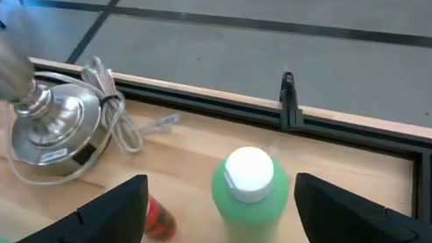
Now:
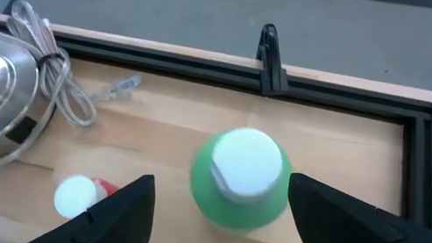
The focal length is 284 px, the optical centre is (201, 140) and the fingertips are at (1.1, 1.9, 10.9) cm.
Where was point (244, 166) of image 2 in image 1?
[247, 170]
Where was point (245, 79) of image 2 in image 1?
[267, 117]
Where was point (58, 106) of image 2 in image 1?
[113, 136]
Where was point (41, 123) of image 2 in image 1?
[99, 149]
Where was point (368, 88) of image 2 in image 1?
[378, 126]
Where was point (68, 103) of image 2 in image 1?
[121, 134]
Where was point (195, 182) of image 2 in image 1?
[215, 191]
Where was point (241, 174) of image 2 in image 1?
[245, 176]
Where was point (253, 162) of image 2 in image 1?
[254, 168]
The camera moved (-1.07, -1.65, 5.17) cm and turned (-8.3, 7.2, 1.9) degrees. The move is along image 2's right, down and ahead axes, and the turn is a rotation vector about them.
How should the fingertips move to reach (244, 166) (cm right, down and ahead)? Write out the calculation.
Same point in image 1: (247, 170)
Lens distortion: small
Corrected for the turn = (247, 170) rotated by (8.3, -7.2, -1.9) degrees = (211, 128)
Disparity in y = 128 - 166 = -38 px
Pixels from centre = 128 - 140 = -12 px
Depth = (focal length * move down - pixels from centre * move ahead) / disparity = (284 * (-1.65) - (-12) * 5.17) / (-38) = (-468.6 - (-62.04)) / (-38) = -406.56 / (-38) = 10.7 cm
Right of the camera = (x - centre x) * depth / focal length = (244 - 201) * 10.7 / 284 = 1.6 cm
Down from the camera = (y - centre y) * depth / focal length = (166 - 140) * 10.7 / 284 = 1.0 cm
Offset = (right, down, depth) - fingertips = (1.6, 1.0, 10.7) - (1.1, 1.9, 10.9) = (0.5, -0.9, -0.2) cm
If I closed now, would that point be between the fingertips? yes
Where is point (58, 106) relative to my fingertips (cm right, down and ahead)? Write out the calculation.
Same point in image 1: (113, 136)
Lens distortion: small, but the point shifts too little to triangulate reliably
Depth by eye ~ 28.6 cm
Right of the camera = (x - centre x) * depth / focal length = (58 - 201) * 28.6 / 284 = -14.4 cm
Down from the camera = (y - centre y) * depth / focal length = (106 - 140) * 28.6 / 284 = -3.4 cm
Offset = (right, down, depth) - fingertips = (-14.4, -3.4, 28.6) - (1.1, 1.9, 10.9) = (-15.5, -5.3, 17.7) cm
If I closed now, would that point be between the fingertips? no
